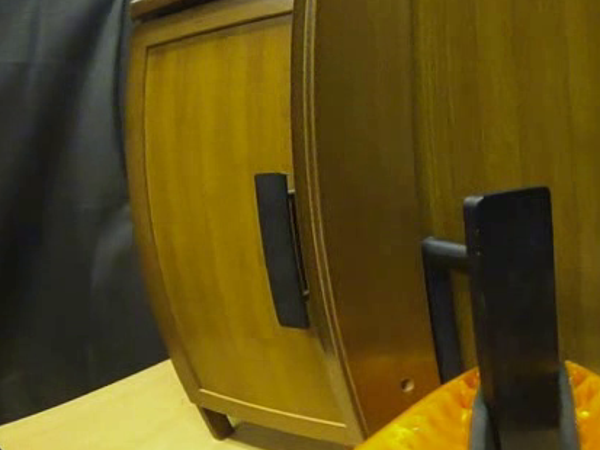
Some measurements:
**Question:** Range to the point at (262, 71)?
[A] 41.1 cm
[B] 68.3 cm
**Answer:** [A] 41.1 cm

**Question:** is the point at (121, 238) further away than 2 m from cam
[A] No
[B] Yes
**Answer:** [A] No

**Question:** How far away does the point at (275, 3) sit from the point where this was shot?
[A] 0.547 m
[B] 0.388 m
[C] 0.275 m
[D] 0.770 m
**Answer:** [B] 0.388 m

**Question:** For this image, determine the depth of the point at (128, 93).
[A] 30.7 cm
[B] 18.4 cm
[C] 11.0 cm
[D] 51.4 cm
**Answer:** [D] 51.4 cm

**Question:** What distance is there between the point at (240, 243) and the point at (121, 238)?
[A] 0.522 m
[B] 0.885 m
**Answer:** [B] 0.885 m

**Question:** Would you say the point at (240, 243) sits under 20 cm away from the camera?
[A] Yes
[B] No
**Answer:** [B] No

